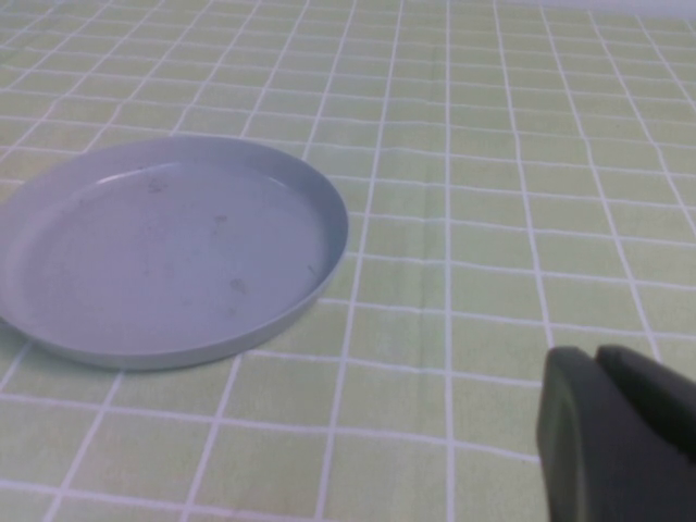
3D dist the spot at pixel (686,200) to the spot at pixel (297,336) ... 271 millimetres.
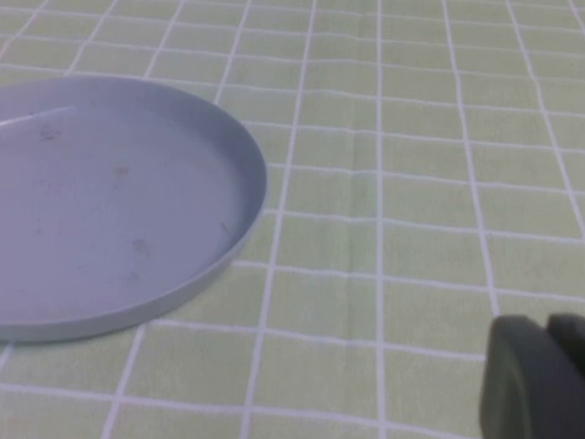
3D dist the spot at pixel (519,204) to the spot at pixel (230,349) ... 174 millimetres.
